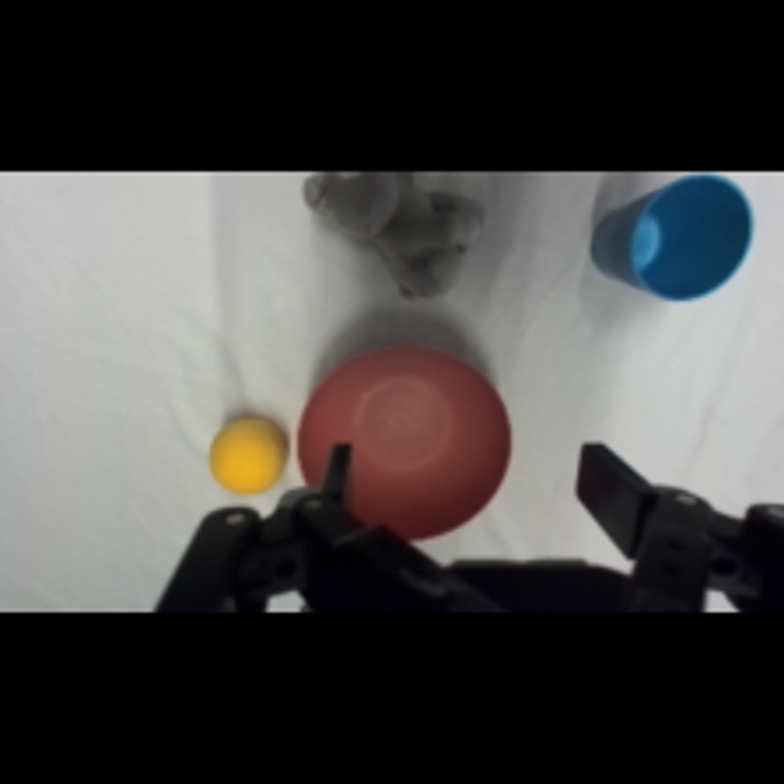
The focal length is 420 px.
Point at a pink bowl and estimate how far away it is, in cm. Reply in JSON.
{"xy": [404, 439], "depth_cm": 41.0}
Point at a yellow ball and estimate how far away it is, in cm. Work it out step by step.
Location: (250, 453)
Edges: (250, 414), (250, 495)
Apparent size = 495 - 414 = 81 px
Real size ≈ 7.1 cm
Distance = focal length * real size / apparent size = 420 * 7.1 / 81 = 36.8 cm
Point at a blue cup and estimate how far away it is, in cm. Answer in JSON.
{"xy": [677, 236], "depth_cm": 33.5}
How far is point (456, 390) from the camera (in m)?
0.381
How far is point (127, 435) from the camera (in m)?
0.413
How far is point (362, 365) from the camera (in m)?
0.361
